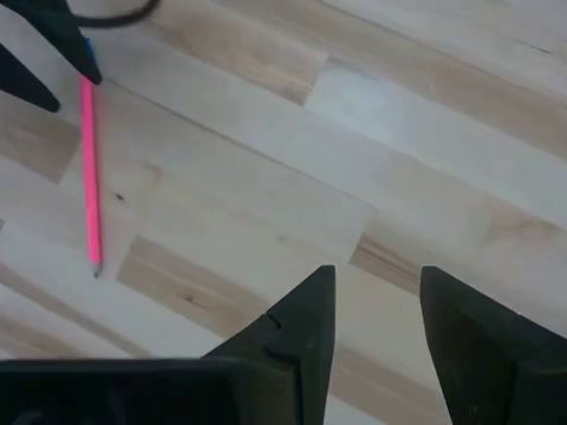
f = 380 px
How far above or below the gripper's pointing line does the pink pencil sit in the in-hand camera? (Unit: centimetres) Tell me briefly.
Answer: 3.9 cm up.
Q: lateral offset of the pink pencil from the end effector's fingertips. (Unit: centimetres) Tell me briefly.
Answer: Something like 20.8 cm left.
